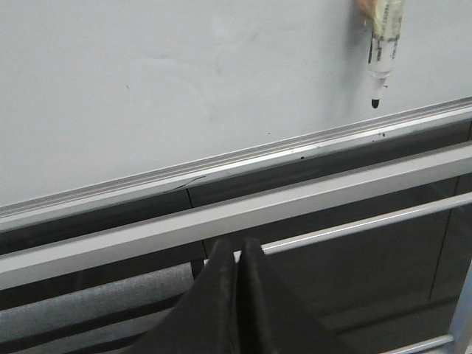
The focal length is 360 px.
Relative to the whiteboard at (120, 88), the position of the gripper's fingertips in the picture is lower.
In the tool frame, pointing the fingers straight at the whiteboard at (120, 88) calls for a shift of 64 mm to the left and 38 mm up.
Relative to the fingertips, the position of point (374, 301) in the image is lower.
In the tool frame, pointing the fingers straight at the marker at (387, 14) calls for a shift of 84 mm to the right and 77 mm up.
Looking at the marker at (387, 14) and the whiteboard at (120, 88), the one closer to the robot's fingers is the whiteboard.
